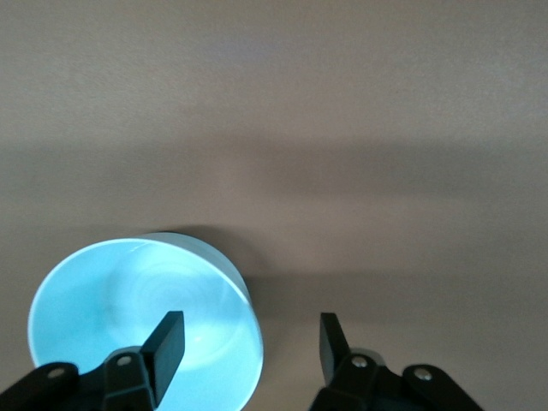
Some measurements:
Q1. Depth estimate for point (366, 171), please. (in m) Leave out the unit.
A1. 0.187

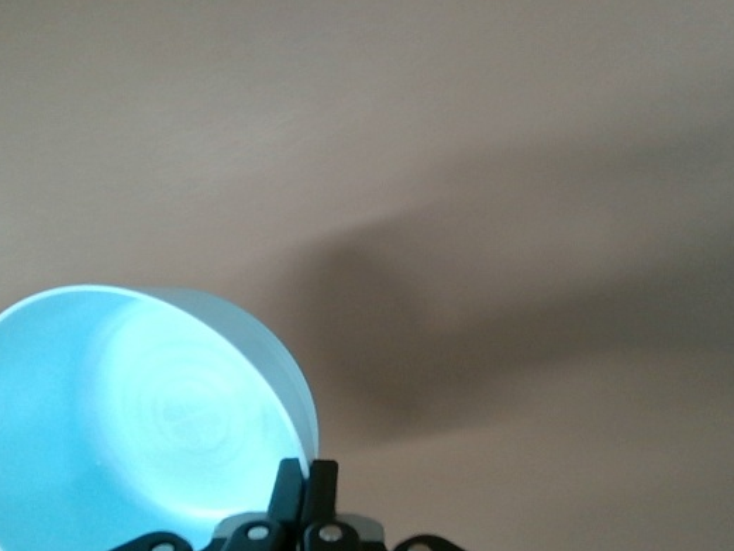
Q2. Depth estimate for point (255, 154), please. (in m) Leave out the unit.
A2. 0.281

